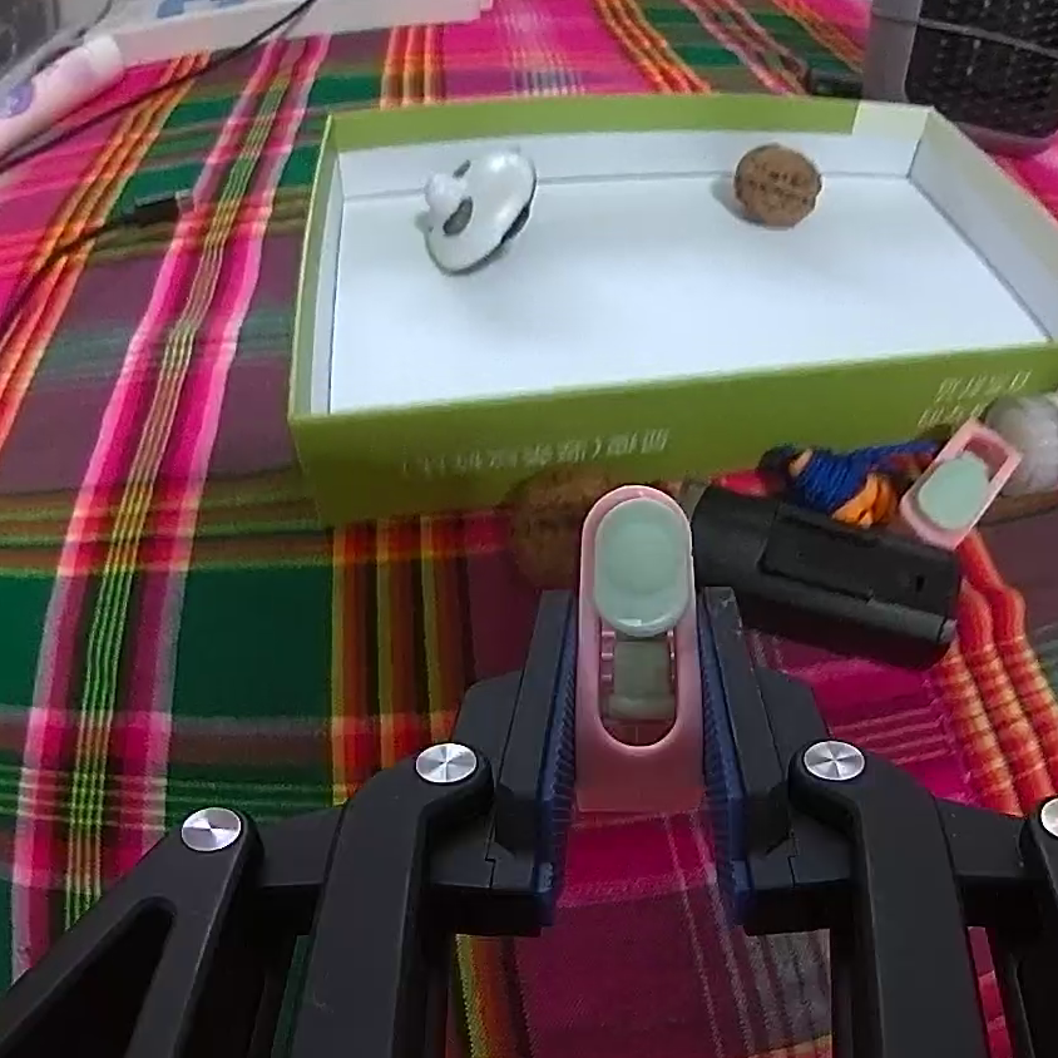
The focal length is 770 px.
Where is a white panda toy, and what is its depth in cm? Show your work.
Position in the image: (479, 211)
Opposite edges: (425, 241), (535, 173)
Size in pixels = sqrt((535 - 425)**2 + (241 - 173)**2) = 129 px
Actual size ~ 4.0 cm
Depth = focal length * actual size / size in pixels = 770 * 4.0 / 129 = 23.9 cm
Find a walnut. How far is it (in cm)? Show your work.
Position in the image: (780, 182)
Opposite edges: (735, 170), (816, 203)
Size in pixels = sqrt((816 - 735)**2 + (203 - 170)**2) = 87 px
Actual size ~ 3.1 cm
Depth = focal length * actual size / size in pixels = 770 * 3.1 / 87 = 27.4 cm
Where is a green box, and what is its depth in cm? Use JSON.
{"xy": [698, 430], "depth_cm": 17.3}
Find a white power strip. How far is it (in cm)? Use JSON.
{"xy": [389, 5], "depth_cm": 38.6}
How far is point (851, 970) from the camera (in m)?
0.05
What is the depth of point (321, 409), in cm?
17.3
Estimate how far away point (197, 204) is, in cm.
25.5
